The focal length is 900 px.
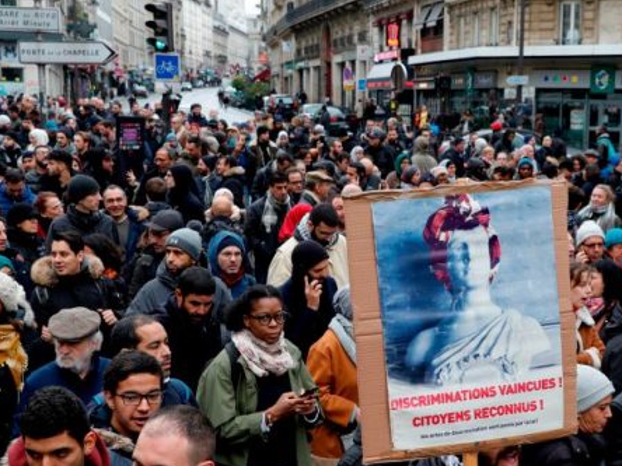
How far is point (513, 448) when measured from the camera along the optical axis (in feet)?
9.67

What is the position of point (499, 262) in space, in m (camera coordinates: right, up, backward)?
(0.62, -0.10, -2.91)

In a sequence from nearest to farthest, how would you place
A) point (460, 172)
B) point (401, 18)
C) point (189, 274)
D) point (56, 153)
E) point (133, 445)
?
1. point (133, 445)
2. point (189, 274)
3. point (56, 153)
4. point (460, 172)
5. point (401, 18)

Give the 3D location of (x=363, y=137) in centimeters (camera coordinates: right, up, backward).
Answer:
(103, 185, -1751)

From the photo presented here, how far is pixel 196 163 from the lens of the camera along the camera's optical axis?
523 inches

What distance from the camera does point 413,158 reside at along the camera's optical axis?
1358 cm

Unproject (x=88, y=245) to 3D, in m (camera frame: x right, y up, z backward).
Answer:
(-1.52, -0.09, -6.41)

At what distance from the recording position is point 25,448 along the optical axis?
3.05m

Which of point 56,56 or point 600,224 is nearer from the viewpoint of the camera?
point 600,224

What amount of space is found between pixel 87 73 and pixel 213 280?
61255 millimetres

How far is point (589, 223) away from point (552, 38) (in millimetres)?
28974

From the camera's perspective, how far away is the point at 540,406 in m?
2.92

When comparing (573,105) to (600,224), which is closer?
(600,224)

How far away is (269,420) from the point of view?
411 centimetres

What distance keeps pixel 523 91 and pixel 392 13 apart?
1729 centimetres

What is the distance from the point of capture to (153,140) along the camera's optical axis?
17610mm

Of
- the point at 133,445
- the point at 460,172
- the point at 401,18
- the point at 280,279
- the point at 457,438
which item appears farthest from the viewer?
the point at 401,18

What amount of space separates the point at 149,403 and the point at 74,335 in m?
0.73

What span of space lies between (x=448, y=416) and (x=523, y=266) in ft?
1.80

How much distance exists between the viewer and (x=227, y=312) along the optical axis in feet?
14.2

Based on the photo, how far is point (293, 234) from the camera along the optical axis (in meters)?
7.66

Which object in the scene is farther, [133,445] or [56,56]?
[56,56]

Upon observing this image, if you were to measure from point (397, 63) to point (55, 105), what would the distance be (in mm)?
12436
